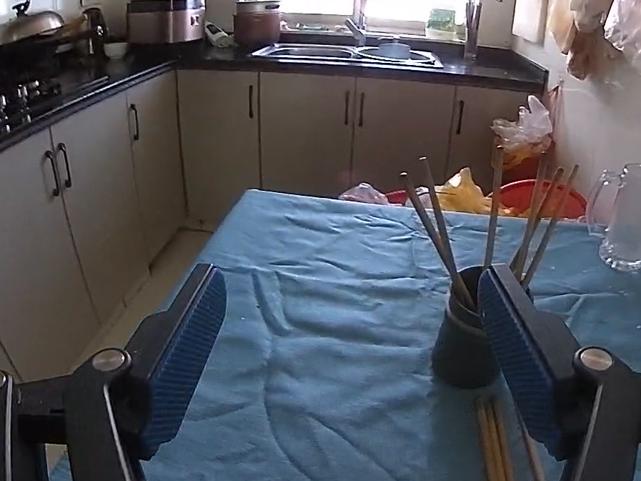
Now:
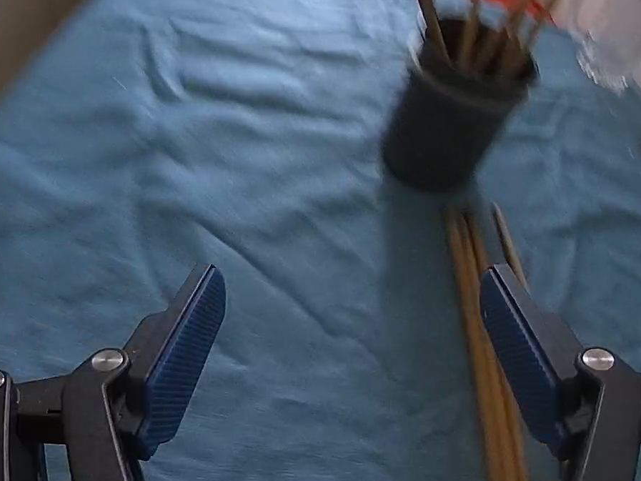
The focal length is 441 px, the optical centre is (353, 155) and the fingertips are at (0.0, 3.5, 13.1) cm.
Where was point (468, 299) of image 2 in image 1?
[489, 456]
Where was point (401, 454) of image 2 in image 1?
out of view
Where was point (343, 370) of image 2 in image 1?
out of view
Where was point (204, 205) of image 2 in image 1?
[312, 404]
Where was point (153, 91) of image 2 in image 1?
[268, 325]
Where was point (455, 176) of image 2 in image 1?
[485, 377]
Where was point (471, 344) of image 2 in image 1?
out of view
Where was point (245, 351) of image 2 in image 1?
out of view
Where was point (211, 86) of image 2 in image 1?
[309, 321]
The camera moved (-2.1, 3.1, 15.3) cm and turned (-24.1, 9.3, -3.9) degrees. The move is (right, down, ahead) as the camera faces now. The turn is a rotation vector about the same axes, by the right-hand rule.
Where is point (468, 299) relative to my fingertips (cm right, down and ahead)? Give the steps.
Same point in image 1: (489, 456)
Lens distortion: too large to triangulate
Depth ≈ 24.5 cm
Right of the camera ≈ 6.8 cm
Down from the camera ≈ 8.6 cm
Offset = (right, down, depth) - fingertips = (6.8, 8.6, 24.5) - (0.0, 3.5, 13.1) = (6.8, 5.1, 11.4) cm
Would closing now pinch that exact spot? no
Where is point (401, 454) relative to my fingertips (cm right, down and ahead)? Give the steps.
Same point in image 1: out of view, so can't triangulate
Depth ≈ 17.6 cm
Right of the camera ≈ 2.3 cm
Down from the camera ≈ 14.5 cm
Offset = (right, down, depth) - fingertips = (2.3, 14.5, 17.6) - (0.0, 3.5, 13.1) = (2.3, 11.0, 4.5) cm
Would closing now pinch that exact spot? no
